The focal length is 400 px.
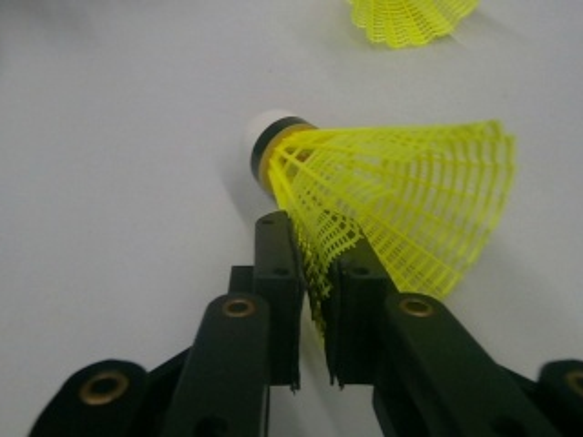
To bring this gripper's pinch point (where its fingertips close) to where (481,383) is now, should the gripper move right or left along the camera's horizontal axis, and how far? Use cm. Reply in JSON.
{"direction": "right", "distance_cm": 2.3}

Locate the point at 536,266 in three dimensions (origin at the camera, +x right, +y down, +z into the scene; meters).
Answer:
(0.077, 0.015, 0.129)

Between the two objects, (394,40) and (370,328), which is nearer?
(370,328)

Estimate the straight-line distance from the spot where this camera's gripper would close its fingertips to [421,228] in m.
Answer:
0.037

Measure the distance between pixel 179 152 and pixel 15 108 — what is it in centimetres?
8.6

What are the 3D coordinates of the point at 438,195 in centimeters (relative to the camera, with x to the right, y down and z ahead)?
(4.5, -0.7, 12.6)

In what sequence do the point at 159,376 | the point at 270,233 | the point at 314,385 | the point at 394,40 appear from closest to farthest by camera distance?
the point at 159,376, the point at 270,233, the point at 314,385, the point at 394,40

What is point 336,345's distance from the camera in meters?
0.077

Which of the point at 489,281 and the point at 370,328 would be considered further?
the point at 489,281

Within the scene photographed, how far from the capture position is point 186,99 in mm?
173

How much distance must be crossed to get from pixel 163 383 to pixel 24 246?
10.9 centimetres

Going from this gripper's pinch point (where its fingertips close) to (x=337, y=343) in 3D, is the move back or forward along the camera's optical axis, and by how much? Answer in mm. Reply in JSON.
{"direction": "back", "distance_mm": 36}

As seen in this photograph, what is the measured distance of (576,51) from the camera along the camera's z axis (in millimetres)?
182

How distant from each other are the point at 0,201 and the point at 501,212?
0.595 ft

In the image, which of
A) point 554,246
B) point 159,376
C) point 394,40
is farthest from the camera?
point 394,40

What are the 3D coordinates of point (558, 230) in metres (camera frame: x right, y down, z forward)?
(0.088, 0.004, 0.136)

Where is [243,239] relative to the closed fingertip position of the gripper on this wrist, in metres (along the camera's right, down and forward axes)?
(-0.019, 0.001, 0.023)

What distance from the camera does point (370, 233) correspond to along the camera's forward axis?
0.121 meters

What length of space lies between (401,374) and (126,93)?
0.550 ft

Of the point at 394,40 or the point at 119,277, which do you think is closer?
the point at 119,277

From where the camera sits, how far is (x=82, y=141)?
161 millimetres

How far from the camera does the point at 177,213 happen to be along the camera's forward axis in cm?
14.2

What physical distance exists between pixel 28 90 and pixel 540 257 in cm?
22.2

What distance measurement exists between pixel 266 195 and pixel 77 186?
0.245 feet

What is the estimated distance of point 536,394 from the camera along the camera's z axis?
59 millimetres

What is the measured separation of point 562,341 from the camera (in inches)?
4.61

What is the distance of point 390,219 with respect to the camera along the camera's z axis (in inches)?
4.83
